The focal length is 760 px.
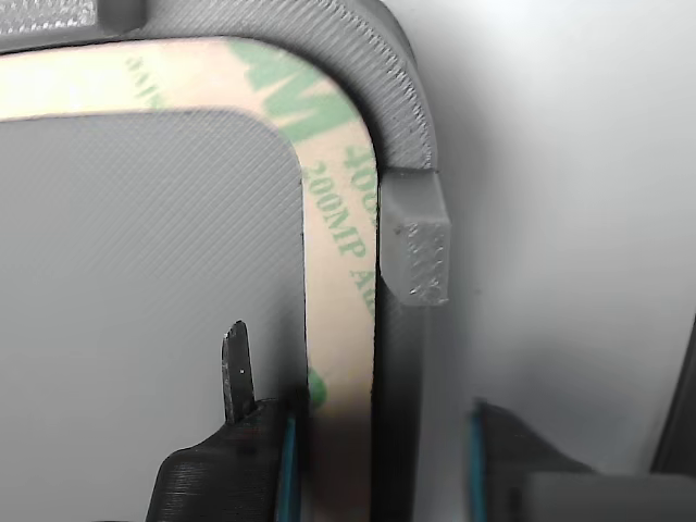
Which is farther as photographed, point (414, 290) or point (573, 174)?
point (573, 174)

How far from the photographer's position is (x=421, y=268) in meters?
0.097

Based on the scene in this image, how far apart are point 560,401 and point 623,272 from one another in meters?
0.042

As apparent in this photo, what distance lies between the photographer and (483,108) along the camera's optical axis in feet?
0.531

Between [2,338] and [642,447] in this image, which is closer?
[2,338]

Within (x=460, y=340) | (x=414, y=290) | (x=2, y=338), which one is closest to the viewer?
(x=414, y=290)

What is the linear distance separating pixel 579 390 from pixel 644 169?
6.5 centimetres

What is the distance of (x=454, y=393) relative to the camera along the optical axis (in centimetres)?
19.6

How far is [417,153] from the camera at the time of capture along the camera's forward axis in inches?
4.42

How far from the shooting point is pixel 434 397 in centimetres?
19.7

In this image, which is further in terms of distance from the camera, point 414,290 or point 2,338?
point 2,338

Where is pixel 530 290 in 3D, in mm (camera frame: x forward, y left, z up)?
(182, -42, -3)

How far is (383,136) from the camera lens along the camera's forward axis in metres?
0.111

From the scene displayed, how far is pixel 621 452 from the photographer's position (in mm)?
207

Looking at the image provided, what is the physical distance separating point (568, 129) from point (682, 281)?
5.4cm

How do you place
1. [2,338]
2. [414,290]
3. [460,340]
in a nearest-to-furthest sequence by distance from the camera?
[414,290] → [2,338] → [460,340]

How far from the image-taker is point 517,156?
0.547ft

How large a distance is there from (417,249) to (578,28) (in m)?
0.087

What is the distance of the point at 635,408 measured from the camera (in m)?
0.199

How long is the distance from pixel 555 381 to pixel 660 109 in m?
0.078

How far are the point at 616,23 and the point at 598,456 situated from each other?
125 millimetres

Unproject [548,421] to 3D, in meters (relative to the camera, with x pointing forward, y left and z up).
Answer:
(0.201, -0.053, -0.040)

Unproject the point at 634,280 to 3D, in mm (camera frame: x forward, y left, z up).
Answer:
(181, -70, 0)
